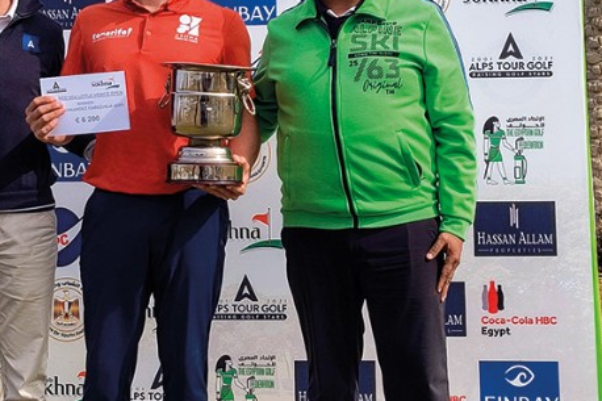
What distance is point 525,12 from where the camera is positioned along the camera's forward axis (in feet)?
14.2

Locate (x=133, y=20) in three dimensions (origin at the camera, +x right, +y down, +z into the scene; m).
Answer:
(-0.59, -0.63, 3.49)

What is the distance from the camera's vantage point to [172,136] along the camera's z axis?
11.2ft

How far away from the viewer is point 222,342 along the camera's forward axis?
174 inches

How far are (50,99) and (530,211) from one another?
212 centimetres

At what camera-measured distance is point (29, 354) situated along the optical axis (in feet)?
11.4

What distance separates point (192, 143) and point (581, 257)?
1.91 m

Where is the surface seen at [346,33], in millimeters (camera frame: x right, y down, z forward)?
(152, -563, 3413)

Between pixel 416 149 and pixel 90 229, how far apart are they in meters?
1.13

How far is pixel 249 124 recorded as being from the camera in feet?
11.6

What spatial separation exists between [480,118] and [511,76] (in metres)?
0.22

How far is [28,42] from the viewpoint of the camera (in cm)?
349

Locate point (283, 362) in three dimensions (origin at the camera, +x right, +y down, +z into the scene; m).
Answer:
(-0.08, 0.70, 4.44)

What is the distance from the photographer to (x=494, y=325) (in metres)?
4.38

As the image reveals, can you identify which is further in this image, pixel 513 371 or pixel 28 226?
pixel 513 371

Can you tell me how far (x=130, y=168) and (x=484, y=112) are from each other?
1.65 meters

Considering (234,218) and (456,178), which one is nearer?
(456,178)

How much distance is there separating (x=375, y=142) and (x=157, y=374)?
171 cm

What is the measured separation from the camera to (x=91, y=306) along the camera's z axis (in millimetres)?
3473

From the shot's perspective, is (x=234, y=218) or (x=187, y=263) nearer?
(x=187, y=263)

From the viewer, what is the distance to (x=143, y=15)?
138 inches
